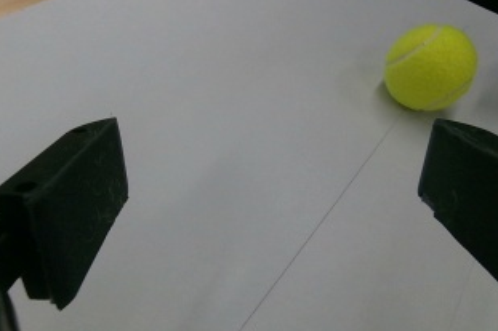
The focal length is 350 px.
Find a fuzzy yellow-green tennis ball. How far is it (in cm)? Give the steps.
Position in the image: (431, 58)
Edge pixels: (430, 24), (430, 109)
Size in the image = 109 - 24 = 85 px
Physical size ≈ 6.3 cm
Distance = focal length * physical size / size in the image = 350 * 6.3 / 85 = 25.9 cm
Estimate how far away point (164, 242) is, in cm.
19.7
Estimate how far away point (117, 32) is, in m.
0.292
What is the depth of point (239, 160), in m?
0.238
